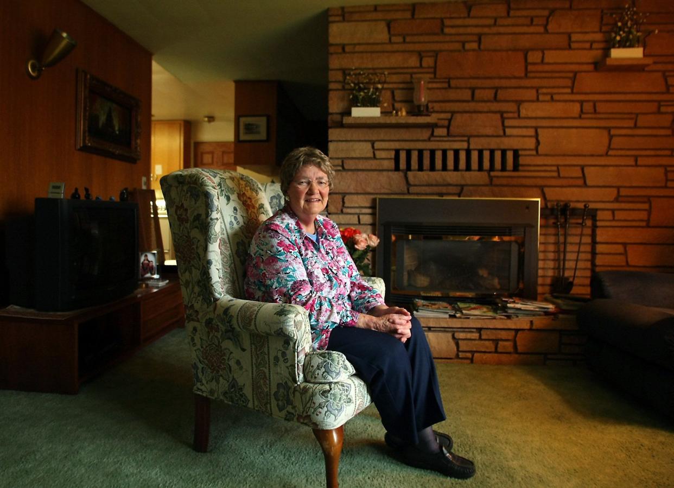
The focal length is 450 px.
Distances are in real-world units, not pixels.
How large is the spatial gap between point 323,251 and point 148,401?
1148 millimetres

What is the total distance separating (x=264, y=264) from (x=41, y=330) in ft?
4.56

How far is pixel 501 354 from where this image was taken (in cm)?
271

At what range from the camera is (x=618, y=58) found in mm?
2953

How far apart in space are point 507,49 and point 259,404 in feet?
9.52

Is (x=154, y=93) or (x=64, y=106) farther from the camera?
(x=154, y=93)

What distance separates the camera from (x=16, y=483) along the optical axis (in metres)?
1.40

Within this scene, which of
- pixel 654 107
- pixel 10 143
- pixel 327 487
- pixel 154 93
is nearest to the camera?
pixel 327 487

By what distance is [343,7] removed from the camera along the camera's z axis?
3238 millimetres

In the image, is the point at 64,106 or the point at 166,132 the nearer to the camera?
the point at 64,106

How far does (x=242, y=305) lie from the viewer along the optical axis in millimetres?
1401

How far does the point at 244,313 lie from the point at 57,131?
2482 mm

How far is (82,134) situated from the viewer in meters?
3.22

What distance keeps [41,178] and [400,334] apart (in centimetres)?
260

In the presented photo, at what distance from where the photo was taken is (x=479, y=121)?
10.4 ft

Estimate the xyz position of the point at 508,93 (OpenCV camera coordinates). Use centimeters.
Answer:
(119, -105, 315)

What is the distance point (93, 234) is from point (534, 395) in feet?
7.84

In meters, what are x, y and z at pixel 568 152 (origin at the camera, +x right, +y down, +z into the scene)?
(1.60, -0.63, 3.12)

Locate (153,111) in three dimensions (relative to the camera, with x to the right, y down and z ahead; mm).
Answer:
(-2662, -1932, 6559)

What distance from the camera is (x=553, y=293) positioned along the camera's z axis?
304cm

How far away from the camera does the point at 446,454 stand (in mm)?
1508

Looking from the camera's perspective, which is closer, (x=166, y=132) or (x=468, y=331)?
(x=468, y=331)

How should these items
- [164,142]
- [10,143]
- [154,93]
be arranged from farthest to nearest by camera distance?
[164,142] → [154,93] → [10,143]
